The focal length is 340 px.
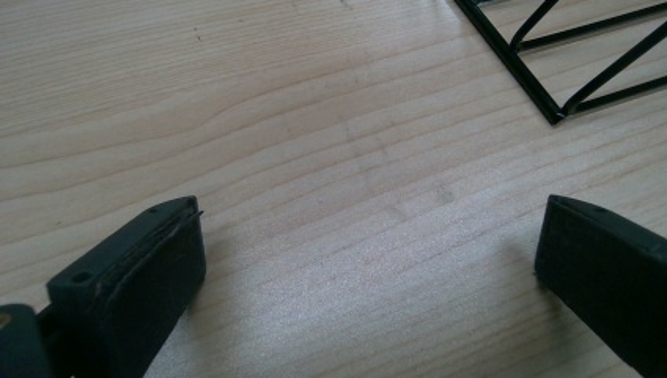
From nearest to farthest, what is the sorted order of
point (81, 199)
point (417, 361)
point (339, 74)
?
1. point (417, 361)
2. point (81, 199)
3. point (339, 74)

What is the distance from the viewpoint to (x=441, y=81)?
0.129 metres

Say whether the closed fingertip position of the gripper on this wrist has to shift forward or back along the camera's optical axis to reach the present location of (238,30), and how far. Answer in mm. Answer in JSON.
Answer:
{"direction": "forward", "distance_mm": 29}

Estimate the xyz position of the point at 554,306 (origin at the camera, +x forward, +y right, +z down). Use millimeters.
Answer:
(94, 61, 33)

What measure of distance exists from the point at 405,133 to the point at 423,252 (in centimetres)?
4.3

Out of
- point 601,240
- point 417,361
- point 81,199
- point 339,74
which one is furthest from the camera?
point 339,74

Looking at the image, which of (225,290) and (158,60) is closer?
(225,290)

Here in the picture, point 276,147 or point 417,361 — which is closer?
point 417,361

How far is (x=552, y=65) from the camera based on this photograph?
13.2cm

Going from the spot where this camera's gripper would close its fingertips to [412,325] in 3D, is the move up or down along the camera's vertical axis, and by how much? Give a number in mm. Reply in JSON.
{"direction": "down", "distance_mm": 30}

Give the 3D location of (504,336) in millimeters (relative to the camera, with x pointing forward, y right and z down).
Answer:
(91, 46, 39)

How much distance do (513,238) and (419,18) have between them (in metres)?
0.099

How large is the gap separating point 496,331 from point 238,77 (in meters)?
0.121

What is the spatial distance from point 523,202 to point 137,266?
10.6 cm

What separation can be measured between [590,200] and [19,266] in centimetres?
17.7

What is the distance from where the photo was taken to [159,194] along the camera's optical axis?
0.111 metres

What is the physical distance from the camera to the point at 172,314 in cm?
7.3

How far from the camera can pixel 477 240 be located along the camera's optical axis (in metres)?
0.103

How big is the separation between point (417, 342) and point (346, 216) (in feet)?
0.133

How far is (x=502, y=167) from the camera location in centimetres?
11.3

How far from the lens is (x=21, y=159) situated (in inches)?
4.62

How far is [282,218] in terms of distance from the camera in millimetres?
107

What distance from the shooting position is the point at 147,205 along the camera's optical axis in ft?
0.359

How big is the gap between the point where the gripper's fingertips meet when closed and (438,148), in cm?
3.4

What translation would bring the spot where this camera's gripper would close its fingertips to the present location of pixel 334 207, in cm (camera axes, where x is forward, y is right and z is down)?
(-0.5, -0.9, -0.2)

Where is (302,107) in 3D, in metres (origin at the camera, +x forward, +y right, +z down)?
(0.125, -0.011, -0.030)

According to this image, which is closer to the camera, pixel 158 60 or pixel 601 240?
pixel 601 240
